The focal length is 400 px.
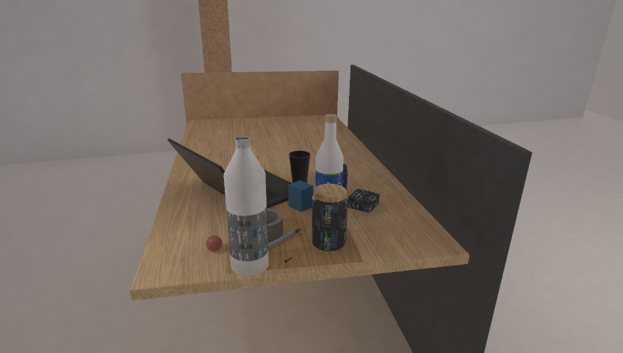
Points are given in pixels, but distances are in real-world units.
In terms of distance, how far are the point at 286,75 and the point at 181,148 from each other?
3.437 feet

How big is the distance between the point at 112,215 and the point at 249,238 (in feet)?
6.761

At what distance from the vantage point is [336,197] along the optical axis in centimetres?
95.1

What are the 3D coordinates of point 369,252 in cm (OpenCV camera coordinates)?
(14.6, 19.0, 100.6)

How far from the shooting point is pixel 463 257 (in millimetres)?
1004

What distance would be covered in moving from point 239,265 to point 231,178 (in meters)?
0.212

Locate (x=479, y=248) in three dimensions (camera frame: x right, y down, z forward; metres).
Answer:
(0.458, 0.197, 1.101)

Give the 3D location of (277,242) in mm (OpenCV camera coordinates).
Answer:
(-87, 167, 1027)

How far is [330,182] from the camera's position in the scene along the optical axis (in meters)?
1.088

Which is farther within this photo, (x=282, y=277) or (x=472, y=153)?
(x=472, y=153)

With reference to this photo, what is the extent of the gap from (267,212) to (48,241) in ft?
6.062

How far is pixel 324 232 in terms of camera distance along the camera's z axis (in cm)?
98.3

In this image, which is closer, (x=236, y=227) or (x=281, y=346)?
(x=236, y=227)

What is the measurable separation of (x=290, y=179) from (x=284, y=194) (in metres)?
0.146

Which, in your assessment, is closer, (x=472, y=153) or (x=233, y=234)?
(x=233, y=234)

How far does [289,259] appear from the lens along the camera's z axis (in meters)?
0.967

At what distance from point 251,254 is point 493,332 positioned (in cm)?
130.4

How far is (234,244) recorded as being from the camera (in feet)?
2.915

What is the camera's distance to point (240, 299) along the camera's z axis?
6.133 ft

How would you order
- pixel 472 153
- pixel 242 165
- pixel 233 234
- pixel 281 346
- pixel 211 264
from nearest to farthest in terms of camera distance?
1. pixel 242 165
2. pixel 233 234
3. pixel 211 264
4. pixel 472 153
5. pixel 281 346

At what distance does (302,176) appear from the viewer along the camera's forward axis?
135.7cm

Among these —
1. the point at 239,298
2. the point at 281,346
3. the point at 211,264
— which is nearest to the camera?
the point at 211,264

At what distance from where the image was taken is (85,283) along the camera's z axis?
1.963m
